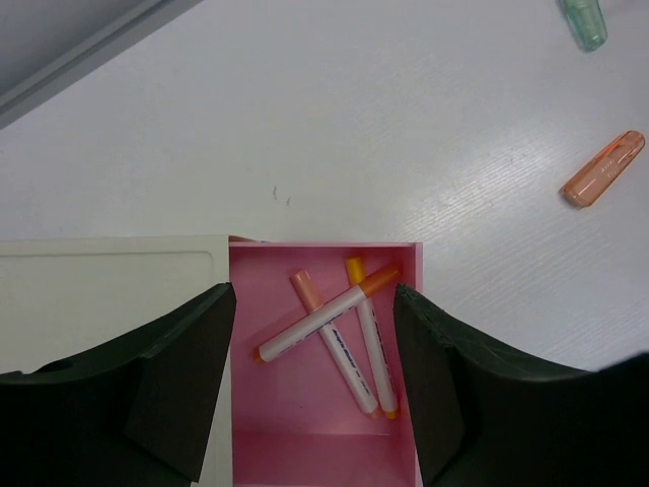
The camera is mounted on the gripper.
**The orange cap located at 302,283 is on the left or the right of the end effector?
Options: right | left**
left

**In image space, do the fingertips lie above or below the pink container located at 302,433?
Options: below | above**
above

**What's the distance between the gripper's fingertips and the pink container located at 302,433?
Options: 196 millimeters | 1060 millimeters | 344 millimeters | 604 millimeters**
196 millimeters

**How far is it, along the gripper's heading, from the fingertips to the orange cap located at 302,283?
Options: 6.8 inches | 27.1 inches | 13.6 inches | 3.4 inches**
3.4 inches

